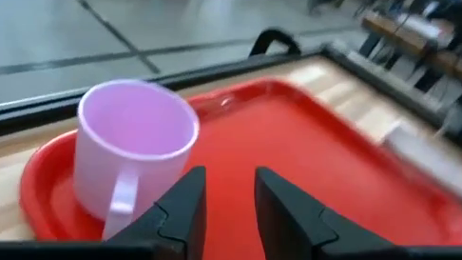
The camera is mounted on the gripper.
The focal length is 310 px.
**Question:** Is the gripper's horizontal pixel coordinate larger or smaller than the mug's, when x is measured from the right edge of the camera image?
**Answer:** smaller

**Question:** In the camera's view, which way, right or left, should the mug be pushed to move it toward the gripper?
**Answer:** right

